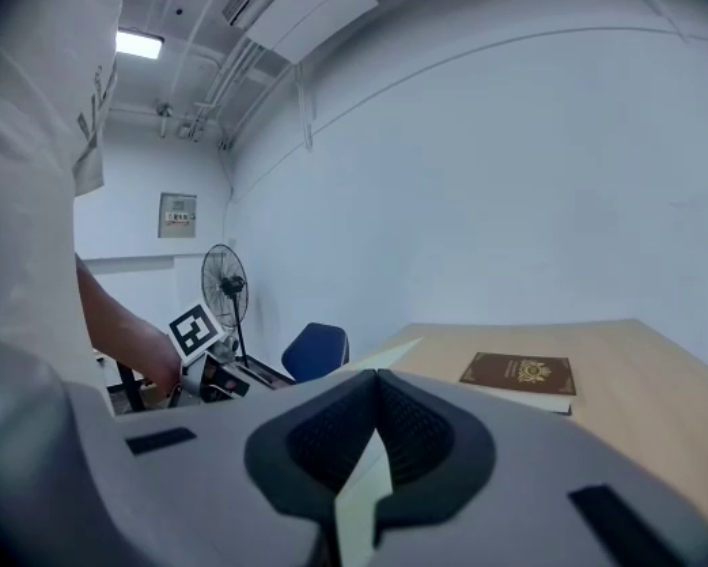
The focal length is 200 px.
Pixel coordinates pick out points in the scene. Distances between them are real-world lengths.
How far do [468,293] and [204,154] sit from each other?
3.348m

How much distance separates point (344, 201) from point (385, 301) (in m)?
0.650

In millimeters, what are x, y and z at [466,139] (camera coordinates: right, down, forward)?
(492, -650, 714)

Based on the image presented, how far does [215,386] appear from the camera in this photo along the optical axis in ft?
0.784

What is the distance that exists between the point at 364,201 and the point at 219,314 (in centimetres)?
187.4

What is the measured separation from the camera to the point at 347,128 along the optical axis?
44.96 inches

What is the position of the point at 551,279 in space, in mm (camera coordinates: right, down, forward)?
(746, -6, 578)

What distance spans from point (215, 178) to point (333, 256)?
2.337 m

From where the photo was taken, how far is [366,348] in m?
1.225

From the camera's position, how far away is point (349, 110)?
44.01 inches

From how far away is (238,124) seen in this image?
6.555ft

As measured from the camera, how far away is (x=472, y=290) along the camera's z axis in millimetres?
796

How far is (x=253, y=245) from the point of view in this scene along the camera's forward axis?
2089mm

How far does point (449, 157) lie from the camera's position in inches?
30.79

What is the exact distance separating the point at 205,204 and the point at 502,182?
3043mm

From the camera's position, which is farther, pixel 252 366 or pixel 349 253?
pixel 252 366

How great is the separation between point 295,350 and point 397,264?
662mm

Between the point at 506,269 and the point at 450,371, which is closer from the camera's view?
the point at 450,371

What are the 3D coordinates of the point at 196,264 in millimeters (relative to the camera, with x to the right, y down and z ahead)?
(-1944, -210, 2251)

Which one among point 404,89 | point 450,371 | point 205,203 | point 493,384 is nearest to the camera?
point 493,384

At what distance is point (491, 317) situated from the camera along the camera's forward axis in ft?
2.459

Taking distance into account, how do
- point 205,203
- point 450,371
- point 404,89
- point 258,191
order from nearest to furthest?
point 450,371, point 404,89, point 258,191, point 205,203

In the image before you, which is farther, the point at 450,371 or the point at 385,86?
the point at 385,86
